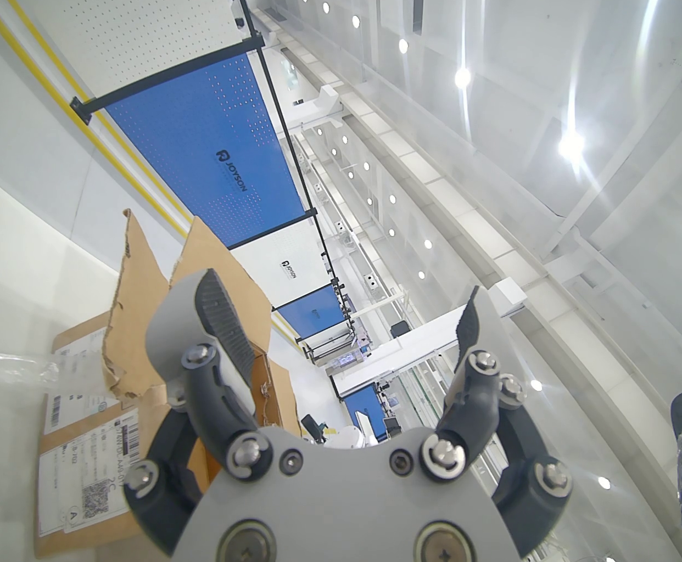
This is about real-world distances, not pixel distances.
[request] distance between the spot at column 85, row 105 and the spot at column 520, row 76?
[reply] 7.51 metres
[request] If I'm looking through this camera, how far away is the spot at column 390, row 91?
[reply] 9.04 metres
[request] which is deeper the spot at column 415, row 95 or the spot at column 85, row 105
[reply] The spot at column 415, row 95
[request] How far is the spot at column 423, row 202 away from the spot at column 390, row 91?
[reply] 4.18 metres
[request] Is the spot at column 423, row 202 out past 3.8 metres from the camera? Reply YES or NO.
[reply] YES
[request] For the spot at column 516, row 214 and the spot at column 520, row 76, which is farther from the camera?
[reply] The spot at column 516, row 214
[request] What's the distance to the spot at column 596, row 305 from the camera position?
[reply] 6.37 metres
